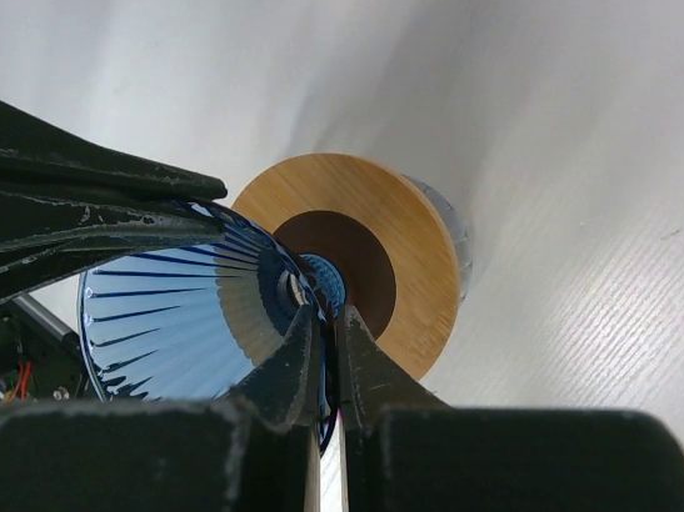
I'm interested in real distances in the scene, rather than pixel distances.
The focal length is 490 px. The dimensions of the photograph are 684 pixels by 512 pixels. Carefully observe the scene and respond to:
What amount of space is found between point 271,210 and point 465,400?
0.181 meters

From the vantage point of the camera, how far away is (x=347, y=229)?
21.8 centimetres

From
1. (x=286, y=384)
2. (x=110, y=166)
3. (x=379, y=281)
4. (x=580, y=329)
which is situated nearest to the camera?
(x=286, y=384)

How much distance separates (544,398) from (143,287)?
23.9 cm

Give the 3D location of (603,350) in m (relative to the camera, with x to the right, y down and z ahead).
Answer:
(0.149, 0.054, 0.278)

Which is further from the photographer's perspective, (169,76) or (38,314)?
(38,314)

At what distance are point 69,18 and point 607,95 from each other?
15.72 inches

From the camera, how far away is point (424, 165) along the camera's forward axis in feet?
0.986

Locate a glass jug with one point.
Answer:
(455, 244)

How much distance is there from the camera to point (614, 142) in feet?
0.853

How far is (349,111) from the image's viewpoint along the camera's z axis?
313 millimetres

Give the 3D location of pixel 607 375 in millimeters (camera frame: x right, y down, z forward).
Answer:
(152, 69, 280)

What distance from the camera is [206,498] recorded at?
0.095 ft

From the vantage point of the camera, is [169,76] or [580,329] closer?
[580,329]

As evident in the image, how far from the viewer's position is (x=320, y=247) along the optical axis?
0.220m

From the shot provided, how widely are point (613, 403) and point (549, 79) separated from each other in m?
0.187

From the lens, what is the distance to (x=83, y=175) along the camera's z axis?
116mm

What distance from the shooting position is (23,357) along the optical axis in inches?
18.23
